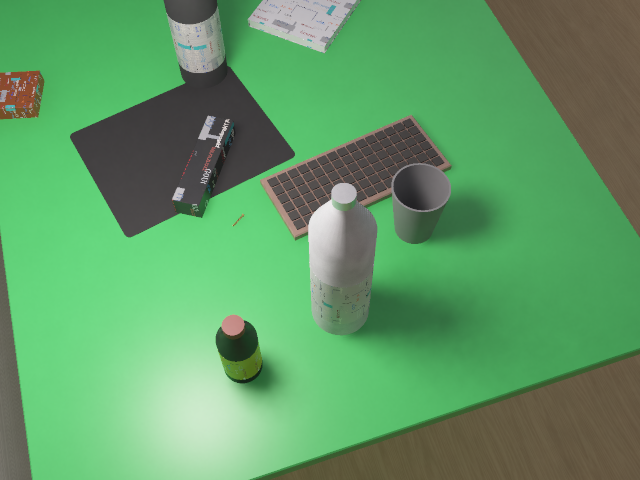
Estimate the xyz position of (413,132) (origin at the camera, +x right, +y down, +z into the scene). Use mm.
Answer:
(164, -188, 1303)

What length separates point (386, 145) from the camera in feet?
4.228

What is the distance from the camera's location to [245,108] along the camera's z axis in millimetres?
1356

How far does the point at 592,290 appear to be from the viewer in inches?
45.60

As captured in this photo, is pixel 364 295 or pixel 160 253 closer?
pixel 364 295

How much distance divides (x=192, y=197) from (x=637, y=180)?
5.342ft

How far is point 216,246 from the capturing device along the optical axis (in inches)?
47.47

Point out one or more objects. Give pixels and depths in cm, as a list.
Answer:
- cup [418,195]: 120.0 cm
- bottle [239,349]: 99.6 cm

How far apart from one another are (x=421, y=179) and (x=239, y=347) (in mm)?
399

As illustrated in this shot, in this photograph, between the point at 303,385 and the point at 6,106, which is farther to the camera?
the point at 6,106

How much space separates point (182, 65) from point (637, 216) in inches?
59.86

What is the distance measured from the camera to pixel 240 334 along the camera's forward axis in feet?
3.212

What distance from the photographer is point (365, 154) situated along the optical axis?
127.9cm

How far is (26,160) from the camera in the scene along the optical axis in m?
1.300

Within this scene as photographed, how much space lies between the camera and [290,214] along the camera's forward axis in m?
1.216

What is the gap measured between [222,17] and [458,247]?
0.677 metres

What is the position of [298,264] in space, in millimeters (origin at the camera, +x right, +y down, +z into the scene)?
(-34, 39, 1187)

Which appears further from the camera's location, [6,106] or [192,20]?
[6,106]
